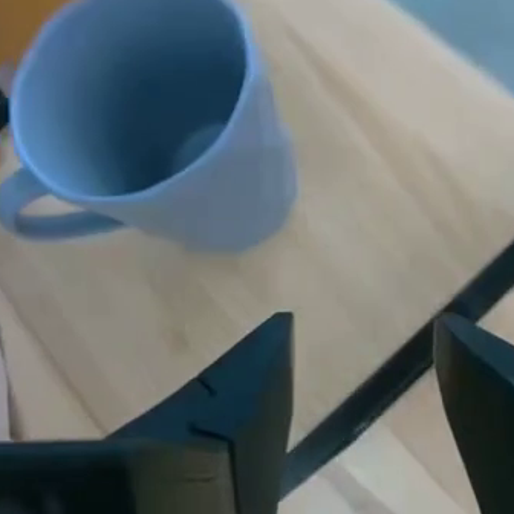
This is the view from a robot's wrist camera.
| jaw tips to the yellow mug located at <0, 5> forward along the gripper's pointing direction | 0.181 metres. |
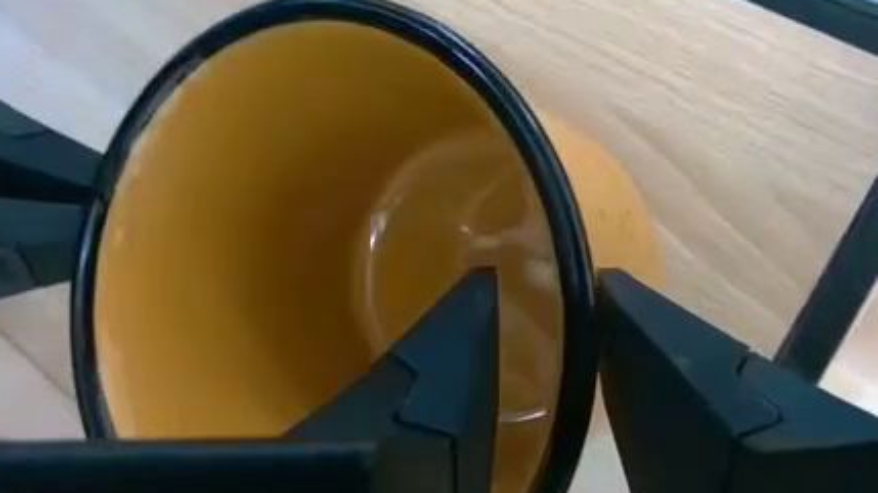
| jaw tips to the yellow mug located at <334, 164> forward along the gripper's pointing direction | 0.055 metres. |
